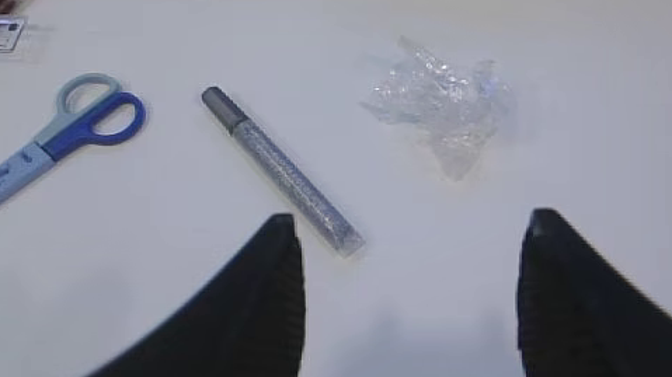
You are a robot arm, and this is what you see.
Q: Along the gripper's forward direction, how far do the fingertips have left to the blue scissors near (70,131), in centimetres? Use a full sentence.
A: Moving straight along its axis, the tool tip reaches the level of the blue scissors near (70,131) after 24.5 centimetres.
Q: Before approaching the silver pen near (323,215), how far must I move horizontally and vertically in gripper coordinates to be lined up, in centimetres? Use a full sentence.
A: In the gripper's own frame, pointing the fingers straight at the silver pen near (323,215) calls for a shift of 4.0 centimetres left and 13.3 centimetres down.
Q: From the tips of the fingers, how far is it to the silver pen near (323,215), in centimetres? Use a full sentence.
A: The silver pen near (323,215) sits 24.0 centimetres from the gripper's fingertips.
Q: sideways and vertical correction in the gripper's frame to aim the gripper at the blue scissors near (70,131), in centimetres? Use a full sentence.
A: To line the gripper up with the blue scissors near (70,131) in its own frame, it should move 18.2 centimetres left and 10.7 centimetres down.
